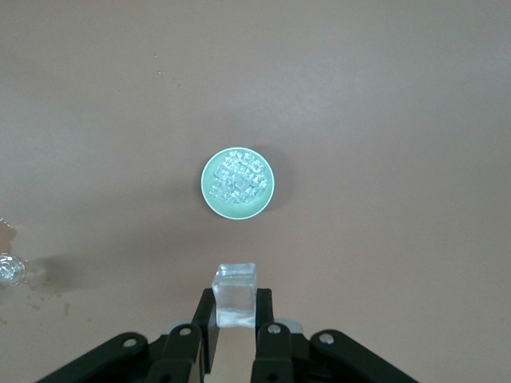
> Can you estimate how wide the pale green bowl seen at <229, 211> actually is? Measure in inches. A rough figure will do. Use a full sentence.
The pale green bowl seen at <229, 211> has a width of 5 inches.
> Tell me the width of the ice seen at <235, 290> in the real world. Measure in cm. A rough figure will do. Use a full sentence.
In reality, the ice seen at <235, 290> is 2 centimetres wide.
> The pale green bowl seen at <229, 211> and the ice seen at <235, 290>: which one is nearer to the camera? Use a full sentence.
From the camera's viewpoint, the closer of the pale green bowl seen at <229, 211> and the ice seen at <235, 290> is the ice.
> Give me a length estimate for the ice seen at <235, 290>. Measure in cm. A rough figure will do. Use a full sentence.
The true length of the ice seen at <235, 290>, not its pixel size, is 3 centimetres.
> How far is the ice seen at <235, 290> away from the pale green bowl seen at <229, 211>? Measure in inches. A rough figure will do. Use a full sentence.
The Euclidean distance from the ice seen at <235, 290> to the pale green bowl seen at <229, 211> measures 17 inches.
